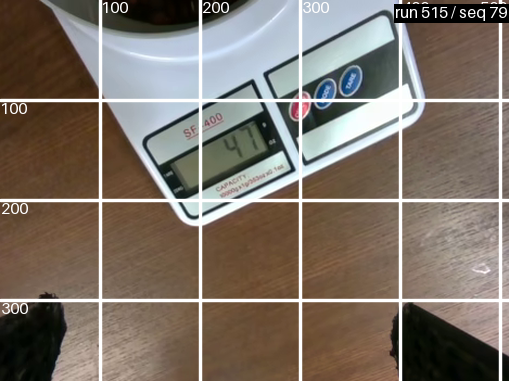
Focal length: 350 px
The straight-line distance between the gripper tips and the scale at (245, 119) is 0.120 m.
